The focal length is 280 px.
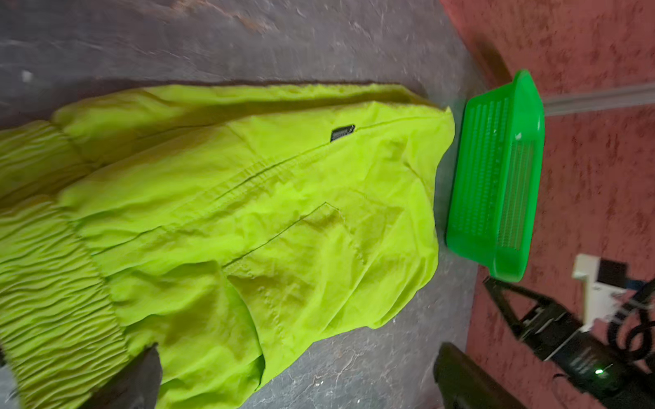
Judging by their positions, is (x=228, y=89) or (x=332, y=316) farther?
(x=332, y=316)

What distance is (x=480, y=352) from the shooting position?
0.790 meters

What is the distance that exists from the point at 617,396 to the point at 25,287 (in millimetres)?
545

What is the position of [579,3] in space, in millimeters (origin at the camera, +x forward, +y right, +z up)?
(513, 419, 317)

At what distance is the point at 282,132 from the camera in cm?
25.6

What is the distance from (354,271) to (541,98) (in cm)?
77.6

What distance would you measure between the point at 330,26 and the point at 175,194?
0.853ft

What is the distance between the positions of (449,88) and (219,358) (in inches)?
22.68

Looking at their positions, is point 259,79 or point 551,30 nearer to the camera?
point 259,79

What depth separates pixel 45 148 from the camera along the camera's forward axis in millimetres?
140

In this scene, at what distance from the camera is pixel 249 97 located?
0.248 meters

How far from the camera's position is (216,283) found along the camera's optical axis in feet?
0.680

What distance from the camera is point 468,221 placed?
0.564 m

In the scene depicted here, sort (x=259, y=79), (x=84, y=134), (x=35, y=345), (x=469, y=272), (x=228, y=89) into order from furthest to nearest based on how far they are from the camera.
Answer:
(x=469, y=272)
(x=259, y=79)
(x=228, y=89)
(x=84, y=134)
(x=35, y=345)

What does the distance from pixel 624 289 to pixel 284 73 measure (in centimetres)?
45.6

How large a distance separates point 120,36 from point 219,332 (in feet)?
0.689

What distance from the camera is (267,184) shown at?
24.4 centimetres

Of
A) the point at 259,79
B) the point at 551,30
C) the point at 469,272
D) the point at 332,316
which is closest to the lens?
the point at 259,79

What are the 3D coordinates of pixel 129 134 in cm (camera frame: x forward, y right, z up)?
(17.5, -13.5, 4.5)

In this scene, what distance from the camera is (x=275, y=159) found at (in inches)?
9.92

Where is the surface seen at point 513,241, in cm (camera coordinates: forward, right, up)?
(70.6, 43.1, -8.0)

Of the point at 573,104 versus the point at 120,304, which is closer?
the point at 120,304

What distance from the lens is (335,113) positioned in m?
0.305
